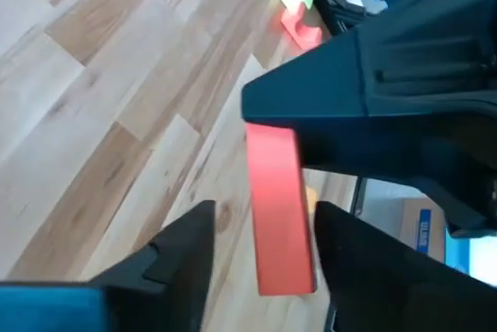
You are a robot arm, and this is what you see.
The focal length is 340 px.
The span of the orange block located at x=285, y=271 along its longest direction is 5cm.
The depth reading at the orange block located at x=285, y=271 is 9cm.
